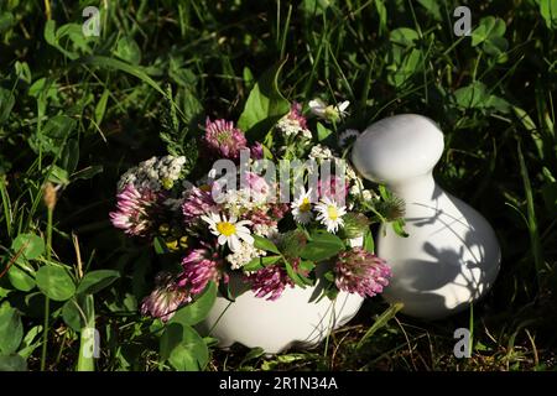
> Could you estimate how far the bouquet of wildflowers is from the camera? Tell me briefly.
Around 0.66 m.
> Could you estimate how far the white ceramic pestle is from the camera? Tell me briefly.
Around 0.70 m.
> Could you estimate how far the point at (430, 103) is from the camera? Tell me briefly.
Around 0.78 m.
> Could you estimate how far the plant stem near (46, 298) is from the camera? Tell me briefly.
Around 0.66 m.
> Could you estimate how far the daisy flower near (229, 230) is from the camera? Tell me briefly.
Around 0.65 m.
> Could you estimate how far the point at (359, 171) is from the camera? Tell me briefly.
Around 0.69 m.
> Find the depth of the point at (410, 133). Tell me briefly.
0.68 m.
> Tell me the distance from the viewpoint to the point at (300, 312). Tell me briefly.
Approximately 0.68 m.
